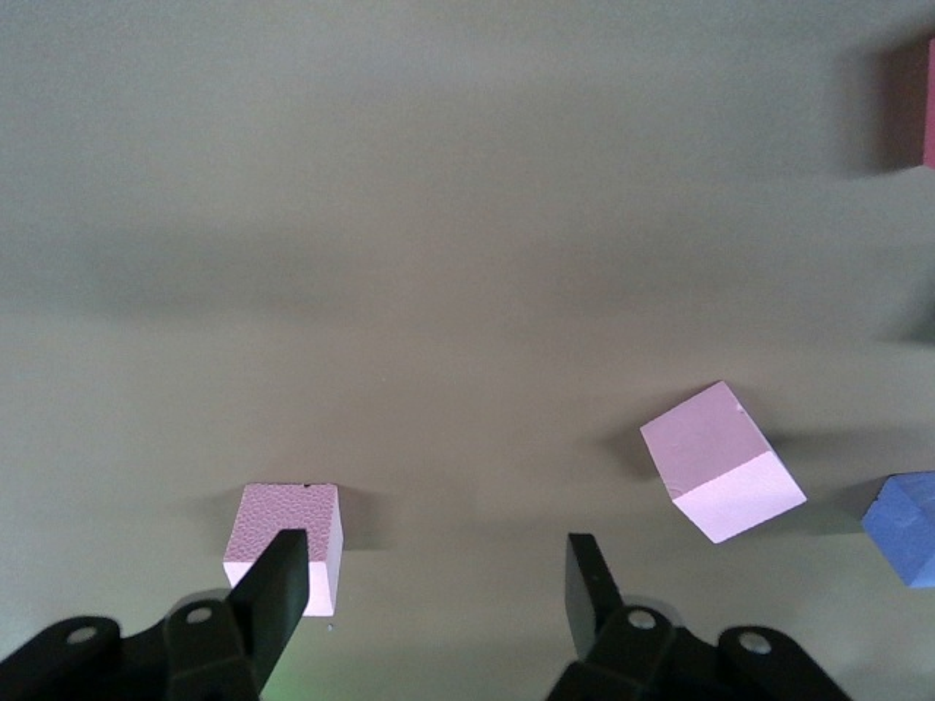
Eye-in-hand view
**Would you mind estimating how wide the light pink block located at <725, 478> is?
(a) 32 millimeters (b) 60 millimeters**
(b)

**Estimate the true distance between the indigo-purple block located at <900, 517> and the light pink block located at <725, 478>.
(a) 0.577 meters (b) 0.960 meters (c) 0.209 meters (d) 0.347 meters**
(c)

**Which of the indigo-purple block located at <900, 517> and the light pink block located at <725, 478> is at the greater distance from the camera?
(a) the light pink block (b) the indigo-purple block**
(b)

